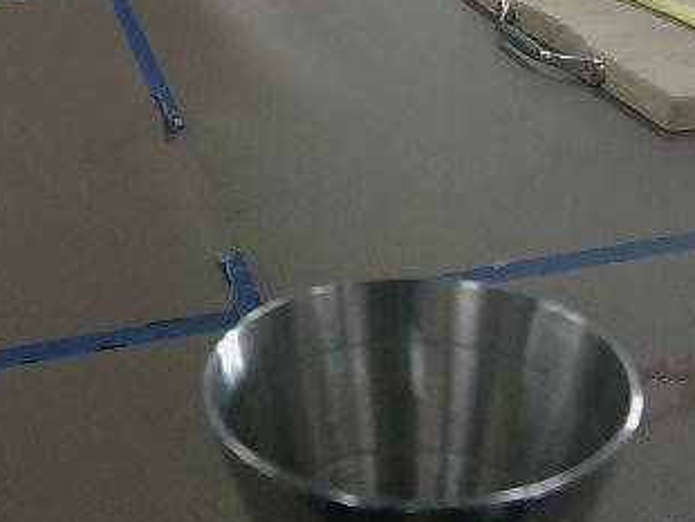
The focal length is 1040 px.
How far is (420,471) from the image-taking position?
0.207 m

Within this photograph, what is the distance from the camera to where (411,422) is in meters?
0.208

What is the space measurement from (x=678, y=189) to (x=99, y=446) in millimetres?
255

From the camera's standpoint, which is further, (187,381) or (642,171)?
(642,171)

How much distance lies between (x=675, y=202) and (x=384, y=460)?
0.249m

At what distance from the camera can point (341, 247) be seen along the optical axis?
384 mm

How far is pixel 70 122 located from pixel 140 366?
0.650 ft

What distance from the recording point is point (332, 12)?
2.062 ft

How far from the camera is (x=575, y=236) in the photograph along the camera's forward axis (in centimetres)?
39.1

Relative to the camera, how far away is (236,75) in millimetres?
535

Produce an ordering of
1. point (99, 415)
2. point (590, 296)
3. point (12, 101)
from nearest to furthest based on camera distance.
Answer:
point (99, 415) < point (590, 296) < point (12, 101)

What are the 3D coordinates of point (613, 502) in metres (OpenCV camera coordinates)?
(0.067, 0.061, 0.273)

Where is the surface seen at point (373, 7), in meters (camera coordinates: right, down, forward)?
(0.016, -0.157, 0.638)

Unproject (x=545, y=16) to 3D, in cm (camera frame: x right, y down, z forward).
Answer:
(11.0, -13.5, 57.0)

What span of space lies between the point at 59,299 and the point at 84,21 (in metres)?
0.311

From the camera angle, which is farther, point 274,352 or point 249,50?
point 249,50

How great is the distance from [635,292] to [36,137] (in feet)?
0.883

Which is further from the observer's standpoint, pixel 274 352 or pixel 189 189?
pixel 189 189

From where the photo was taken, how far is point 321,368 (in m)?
0.204

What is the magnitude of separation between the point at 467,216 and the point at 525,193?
31mm

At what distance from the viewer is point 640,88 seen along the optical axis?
48.4 cm

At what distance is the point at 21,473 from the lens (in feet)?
0.919

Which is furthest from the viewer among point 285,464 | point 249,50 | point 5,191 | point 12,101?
point 249,50
